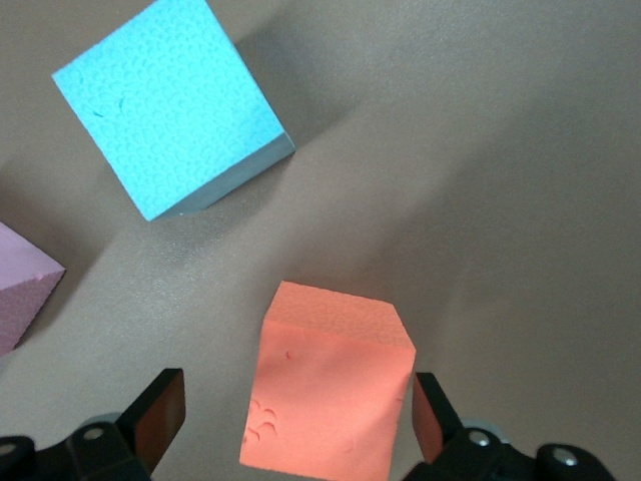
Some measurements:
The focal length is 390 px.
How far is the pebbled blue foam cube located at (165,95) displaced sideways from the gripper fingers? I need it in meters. left 0.043
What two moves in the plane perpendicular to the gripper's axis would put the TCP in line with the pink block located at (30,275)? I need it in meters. left 0.128 / up 0.046
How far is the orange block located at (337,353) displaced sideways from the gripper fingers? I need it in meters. right 0.015
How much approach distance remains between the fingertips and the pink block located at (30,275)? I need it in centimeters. 2.1
